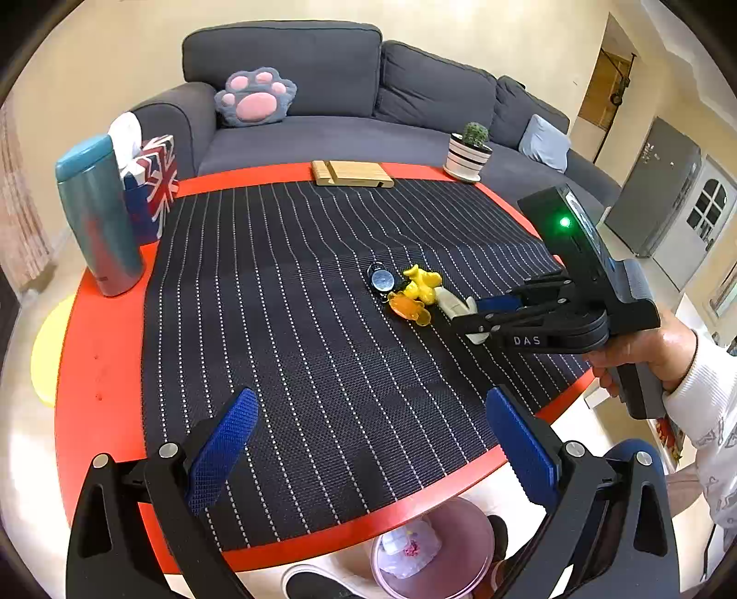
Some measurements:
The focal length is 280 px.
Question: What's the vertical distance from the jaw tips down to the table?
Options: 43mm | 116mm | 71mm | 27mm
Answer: 71mm

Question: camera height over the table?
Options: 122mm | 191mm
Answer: 191mm

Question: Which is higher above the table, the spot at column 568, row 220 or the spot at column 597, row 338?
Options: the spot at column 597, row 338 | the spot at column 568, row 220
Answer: the spot at column 568, row 220

